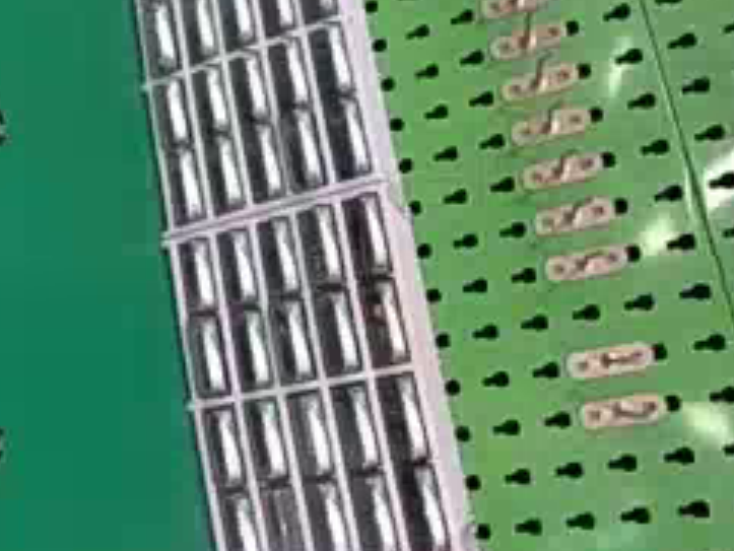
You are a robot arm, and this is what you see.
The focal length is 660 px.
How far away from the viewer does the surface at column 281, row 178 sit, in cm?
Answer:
about 61.3 centimetres
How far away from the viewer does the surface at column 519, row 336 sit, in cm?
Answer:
about 70.5 centimetres
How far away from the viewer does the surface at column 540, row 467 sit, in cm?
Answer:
about 68.6 centimetres
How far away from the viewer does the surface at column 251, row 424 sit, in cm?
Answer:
about 59.0 centimetres
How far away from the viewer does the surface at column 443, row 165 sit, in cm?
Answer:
about 74.1 centimetres
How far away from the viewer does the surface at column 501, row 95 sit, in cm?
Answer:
about 73.7 centimetres
